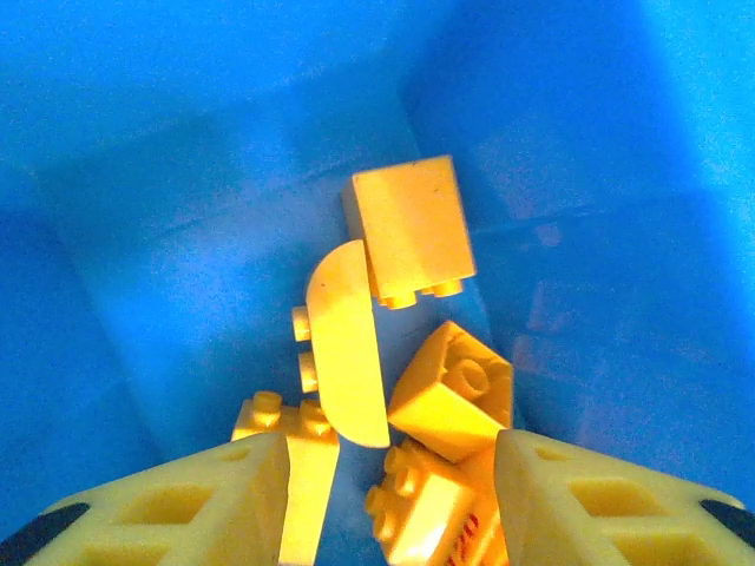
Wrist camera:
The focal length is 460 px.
- the blue bin @ [184, 140] relative offset (hand frame): left by 7.0 cm, up by 4.8 cm and forward by 9.2 cm
